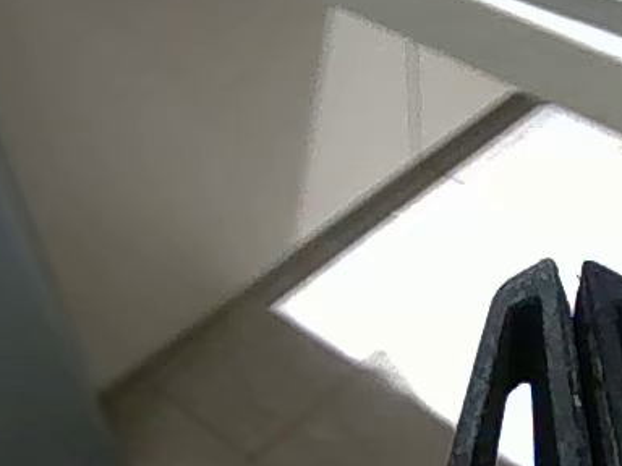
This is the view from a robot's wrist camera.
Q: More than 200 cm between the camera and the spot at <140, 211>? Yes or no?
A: No
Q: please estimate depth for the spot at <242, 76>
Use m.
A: 1.20
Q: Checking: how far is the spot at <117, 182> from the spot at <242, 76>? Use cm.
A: 18
